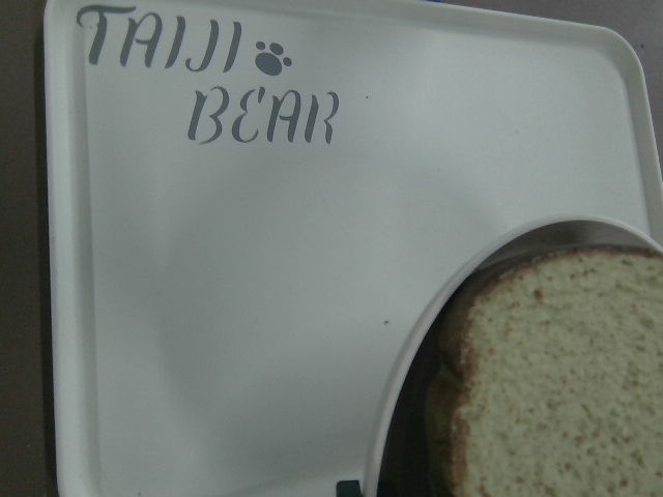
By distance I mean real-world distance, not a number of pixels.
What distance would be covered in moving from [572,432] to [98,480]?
195 mm

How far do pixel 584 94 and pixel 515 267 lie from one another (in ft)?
0.841

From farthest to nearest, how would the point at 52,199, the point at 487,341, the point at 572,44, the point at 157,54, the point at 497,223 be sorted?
the point at 572,44 > the point at 497,223 > the point at 157,54 > the point at 52,199 > the point at 487,341

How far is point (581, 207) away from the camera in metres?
0.324

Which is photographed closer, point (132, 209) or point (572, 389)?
point (572, 389)

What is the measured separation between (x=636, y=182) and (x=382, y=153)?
199mm

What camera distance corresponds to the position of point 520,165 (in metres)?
0.311

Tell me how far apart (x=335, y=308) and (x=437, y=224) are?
0.266 ft

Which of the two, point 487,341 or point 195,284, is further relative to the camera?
point 195,284

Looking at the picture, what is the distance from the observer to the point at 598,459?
136 mm

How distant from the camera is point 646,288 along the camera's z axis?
0.151m

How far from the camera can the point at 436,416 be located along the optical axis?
0.140 m

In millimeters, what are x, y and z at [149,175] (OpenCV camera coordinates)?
(-89, -37, 237)

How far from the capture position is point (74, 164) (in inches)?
8.89

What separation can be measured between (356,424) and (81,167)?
0.187m

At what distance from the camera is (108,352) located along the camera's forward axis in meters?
0.221

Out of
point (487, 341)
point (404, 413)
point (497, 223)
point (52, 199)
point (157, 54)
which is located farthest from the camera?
point (497, 223)

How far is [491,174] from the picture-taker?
303mm

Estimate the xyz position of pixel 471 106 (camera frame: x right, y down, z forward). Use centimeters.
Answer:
(8.8, -9.2, 30.4)

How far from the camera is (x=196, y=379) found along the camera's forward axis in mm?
232

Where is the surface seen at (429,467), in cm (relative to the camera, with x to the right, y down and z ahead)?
(2.8, 6.2, 13.8)

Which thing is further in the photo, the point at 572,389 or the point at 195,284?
the point at 195,284

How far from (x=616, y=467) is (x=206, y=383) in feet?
0.562
